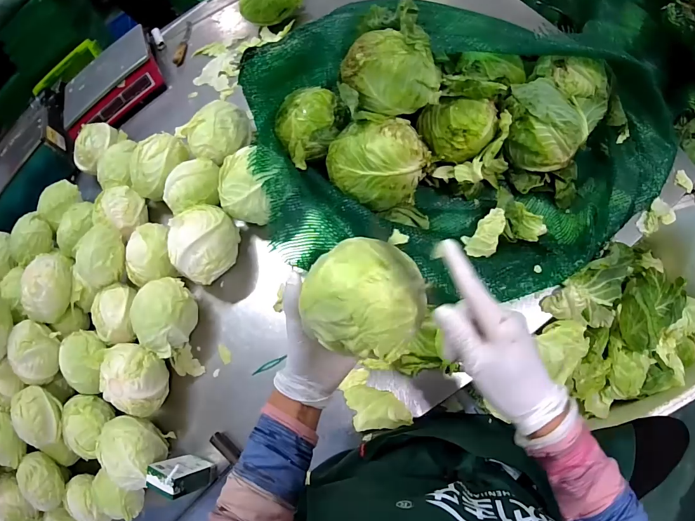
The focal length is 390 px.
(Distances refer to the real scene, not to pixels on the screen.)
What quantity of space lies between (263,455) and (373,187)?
15.19 inches

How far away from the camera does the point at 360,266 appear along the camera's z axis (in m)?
0.308

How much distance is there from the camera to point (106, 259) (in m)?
0.587

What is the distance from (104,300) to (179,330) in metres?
0.167

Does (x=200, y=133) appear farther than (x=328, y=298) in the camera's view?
Yes

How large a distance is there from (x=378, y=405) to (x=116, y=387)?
0.428m

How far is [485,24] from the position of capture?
24.66 inches

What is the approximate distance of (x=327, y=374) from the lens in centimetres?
37.8

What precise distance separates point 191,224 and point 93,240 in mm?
198

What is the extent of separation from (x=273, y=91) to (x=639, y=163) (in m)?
0.706

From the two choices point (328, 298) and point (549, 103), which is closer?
point (328, 298)

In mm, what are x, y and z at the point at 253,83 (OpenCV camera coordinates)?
(-163, -288, 582)

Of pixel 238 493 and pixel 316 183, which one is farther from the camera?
pixel 316 183

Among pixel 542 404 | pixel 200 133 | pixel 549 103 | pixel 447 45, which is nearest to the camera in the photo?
pixel 542 404

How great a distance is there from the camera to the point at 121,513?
19.56 inches

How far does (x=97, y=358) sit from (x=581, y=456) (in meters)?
0.714

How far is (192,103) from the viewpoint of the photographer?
0.827 meters

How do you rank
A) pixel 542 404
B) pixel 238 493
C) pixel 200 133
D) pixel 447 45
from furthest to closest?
pixel 200 133 > pixel 447 45 > pixel 238 493 > pixel 542 404

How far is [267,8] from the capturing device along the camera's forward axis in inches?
31.23

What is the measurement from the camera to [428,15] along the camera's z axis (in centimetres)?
64.2

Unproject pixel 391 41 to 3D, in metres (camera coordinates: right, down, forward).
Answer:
(0.051, -0.304, 0.476)

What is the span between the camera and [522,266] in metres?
0.541

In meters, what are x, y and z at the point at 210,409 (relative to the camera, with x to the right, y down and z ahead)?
(-0.247, 0.253, 0.616)
